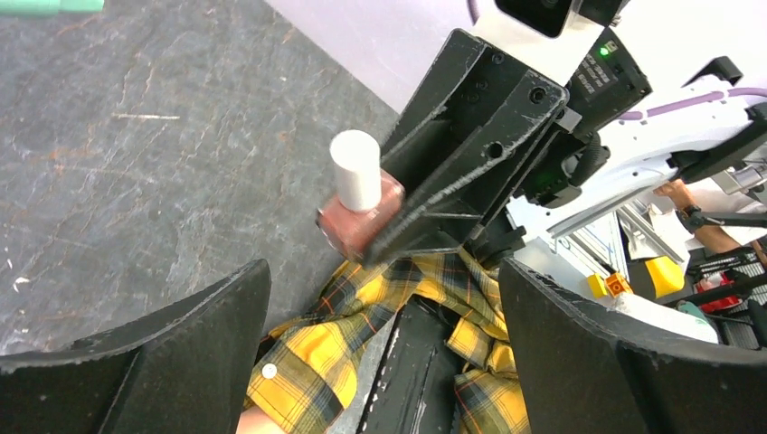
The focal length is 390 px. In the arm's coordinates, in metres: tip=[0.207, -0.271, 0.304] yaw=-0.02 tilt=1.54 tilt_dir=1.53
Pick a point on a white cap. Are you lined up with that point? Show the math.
White cap: pixel (355, 149)
Where the gripper would land if lowered straight down: (210, 410)
Error right in the image ≈ -0.030 m, after correcting for the viewing angle (in raw pixels, the point is right of the landing spot)
Error up in the image ≈ 0.018 m
Image right, in the arm's axes = (cos(yaw), sin(yaw)) = (cos(-0.02), sin(-0.02)) = (1.000, -0.020)
Image up, in the arm's axes = (-sin(yaw), cos(yaw)) = (0.020, 1.000)
Move = error right * image right + error up * image up = -0.030 * (1.000, -0.020) + 0.018 * (0.020, 1.000) = (-0.030, 0.019) m
Target = tip + move = (0.207, -0.271) + (-0.030, 0.019) = (0.177, -0.252) m
Distance to move = sqrt((-0.030)^2 + 0.019^2) = 0.036 m
Lined up (within 0.02 m)? 0.036 >= 0.02, so no
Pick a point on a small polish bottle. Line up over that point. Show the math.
Small polish bottle: pixel (363, 205)
Where the gripper would land if lowered straight down: (210, 410)
Error right in the image ≈ -0.014 m, after correcting for the viewing angle (in raw pixels, the point is right of the landing spot)
Error up in the image ≈ 0.018 m
Image right, in the arm's axes = (cos(yaw), sin(yaw)) = (cos(-0.02), sin(-0.02)) = (1.000, -0.020)
Image up, in the arm's axes = (-sin(yaw), cos(yaw)) = (0.020, 1.000)
Move = error right * image right + error up * image up = -0.014 * (1.000, -0.020) + 0.018 * (0.020, 1.000) = (-0.014, 0.018) m
Target = tip + move = (0.207, -0.271) + (-0.014, 0.018) = (0.193, -0.253) m
Distance to move = sqrt((-0.014)^2 + 0.018^2) = 0.023 m
Lined up before moving (within 0.02 m)? 0.023 >= 0.02, so no
